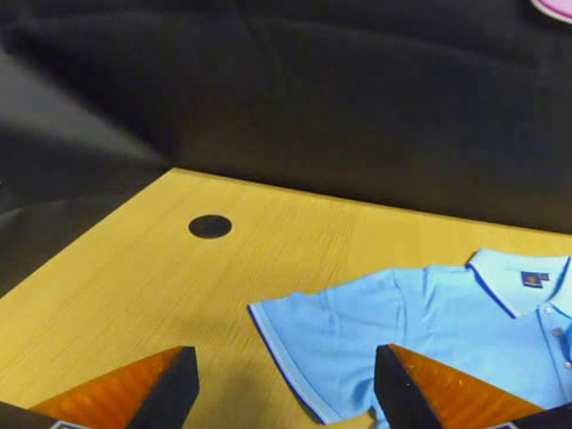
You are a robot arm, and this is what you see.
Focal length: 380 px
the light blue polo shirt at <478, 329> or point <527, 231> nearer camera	The light blue polo shirt at <478, 329>
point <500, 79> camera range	31.2 centimetres
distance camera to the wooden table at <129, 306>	30.2 centimetres
